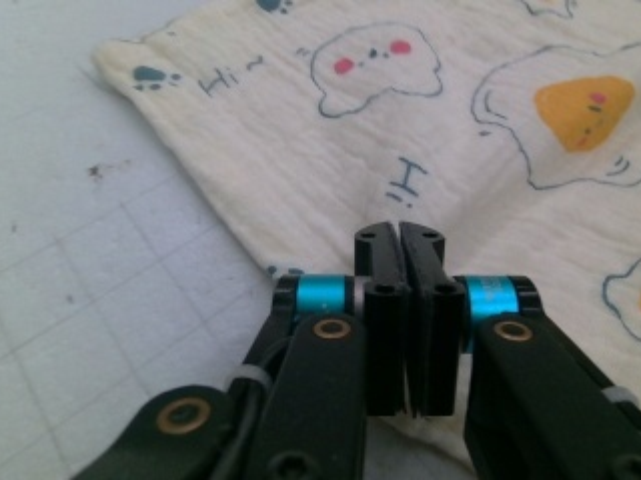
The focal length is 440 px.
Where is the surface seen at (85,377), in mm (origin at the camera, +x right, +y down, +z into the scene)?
(-57, 33, 109)

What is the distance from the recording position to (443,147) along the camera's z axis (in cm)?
14.6

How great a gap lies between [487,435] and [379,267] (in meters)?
0.035

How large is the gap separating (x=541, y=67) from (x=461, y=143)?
0.057 m

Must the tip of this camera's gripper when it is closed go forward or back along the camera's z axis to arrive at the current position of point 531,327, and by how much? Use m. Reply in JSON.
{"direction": "back", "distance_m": 0.043}

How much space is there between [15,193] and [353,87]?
117 mm

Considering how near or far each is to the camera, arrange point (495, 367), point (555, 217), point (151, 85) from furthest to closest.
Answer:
point (151, 85), point (555, 217), point (495, 367)

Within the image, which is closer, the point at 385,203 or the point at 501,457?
the point at 501,457

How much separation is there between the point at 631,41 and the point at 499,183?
0.349 feet

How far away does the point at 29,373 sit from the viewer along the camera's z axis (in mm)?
110

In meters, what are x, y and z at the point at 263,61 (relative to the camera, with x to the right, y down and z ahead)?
(-0.022, -0.070, 0.172)

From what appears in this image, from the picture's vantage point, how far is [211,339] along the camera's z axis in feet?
0.371

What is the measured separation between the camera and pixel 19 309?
0.119 meters

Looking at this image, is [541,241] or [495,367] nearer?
[495,367]

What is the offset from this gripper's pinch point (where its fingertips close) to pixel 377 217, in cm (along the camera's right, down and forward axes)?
(-0.1, -1.4, 1.9)

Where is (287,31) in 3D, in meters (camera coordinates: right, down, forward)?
(-0.014, -0.087, 0.182)

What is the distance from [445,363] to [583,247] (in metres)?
0.076

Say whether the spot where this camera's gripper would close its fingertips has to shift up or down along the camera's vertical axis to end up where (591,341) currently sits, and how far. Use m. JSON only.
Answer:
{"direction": "down", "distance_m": 0.019}

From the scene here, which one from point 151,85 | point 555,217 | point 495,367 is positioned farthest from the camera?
point 151,85

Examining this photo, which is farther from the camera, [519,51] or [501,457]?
[519,51]

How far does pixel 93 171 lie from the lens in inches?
5.66

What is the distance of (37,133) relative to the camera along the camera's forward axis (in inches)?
6.05

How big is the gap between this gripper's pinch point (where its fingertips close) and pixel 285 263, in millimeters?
30

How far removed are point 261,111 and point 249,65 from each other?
0.088ft

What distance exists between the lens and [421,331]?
7.8 cm

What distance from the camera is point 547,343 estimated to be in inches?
2.58

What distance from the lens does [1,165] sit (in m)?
0.146
